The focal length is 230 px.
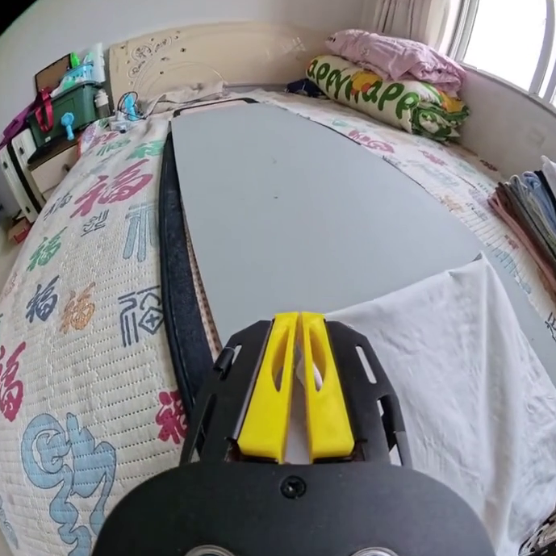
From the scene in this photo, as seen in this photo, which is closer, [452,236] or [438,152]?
[452,236]

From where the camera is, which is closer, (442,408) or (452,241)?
(442,408)

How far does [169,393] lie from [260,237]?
32.1cm

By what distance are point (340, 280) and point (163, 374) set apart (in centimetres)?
32.8

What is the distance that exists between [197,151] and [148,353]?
0.761m

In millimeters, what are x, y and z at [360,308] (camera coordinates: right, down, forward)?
(128, 46, 336)

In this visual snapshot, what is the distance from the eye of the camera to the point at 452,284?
359 millimetres

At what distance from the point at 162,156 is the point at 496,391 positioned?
127.6 centimetres

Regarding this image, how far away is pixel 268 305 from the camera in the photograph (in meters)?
0.353

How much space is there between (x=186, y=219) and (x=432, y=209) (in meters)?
0.677

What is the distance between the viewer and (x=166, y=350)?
0.324m

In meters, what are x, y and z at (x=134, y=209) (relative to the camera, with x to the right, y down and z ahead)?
(-0.414, -0.207, 0.579)

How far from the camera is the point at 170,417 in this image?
261 millimetres

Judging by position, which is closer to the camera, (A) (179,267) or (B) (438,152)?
(A) (179,267)

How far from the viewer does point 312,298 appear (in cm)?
36.2

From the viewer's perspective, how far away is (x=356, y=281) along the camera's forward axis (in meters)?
0.387

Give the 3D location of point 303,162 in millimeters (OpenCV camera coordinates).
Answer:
(75, -379, 699)

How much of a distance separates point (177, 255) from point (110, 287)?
0.156m

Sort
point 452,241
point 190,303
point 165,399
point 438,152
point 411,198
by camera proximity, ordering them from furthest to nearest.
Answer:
point 438,152
point 411,198
point 452,241
point 190,303
point 165,399

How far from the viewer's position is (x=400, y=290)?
366mm

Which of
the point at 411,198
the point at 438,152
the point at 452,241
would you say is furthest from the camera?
the point at 438,152

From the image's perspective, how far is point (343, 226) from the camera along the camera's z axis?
484 mm

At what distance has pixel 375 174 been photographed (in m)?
0.681
